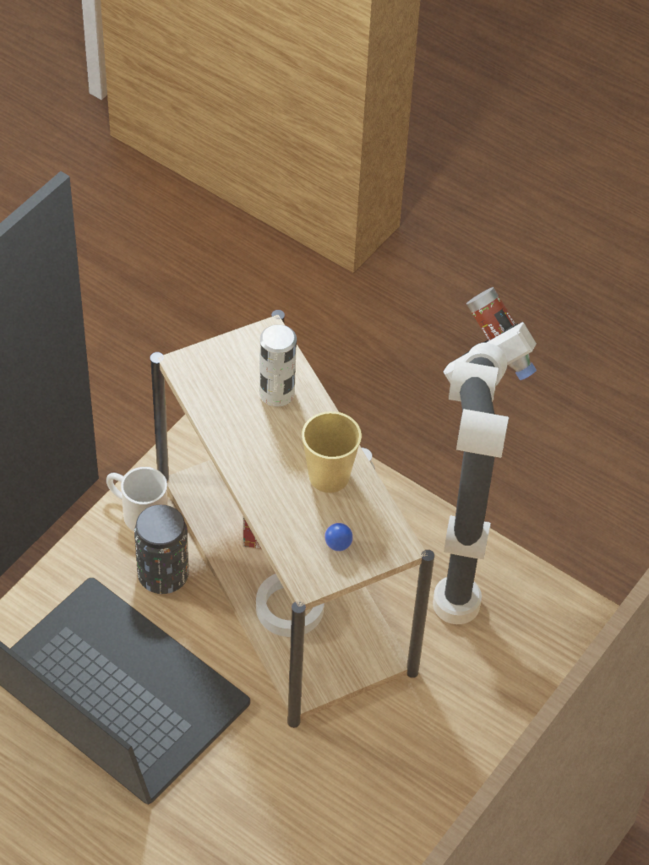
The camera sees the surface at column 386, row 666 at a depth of 3.09m.
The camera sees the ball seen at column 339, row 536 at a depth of 2.82m.
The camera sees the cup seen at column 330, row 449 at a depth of 2.92m.
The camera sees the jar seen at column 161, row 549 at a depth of 3.08m.
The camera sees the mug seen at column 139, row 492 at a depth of 3.27m.
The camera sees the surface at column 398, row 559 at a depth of 2.84m.
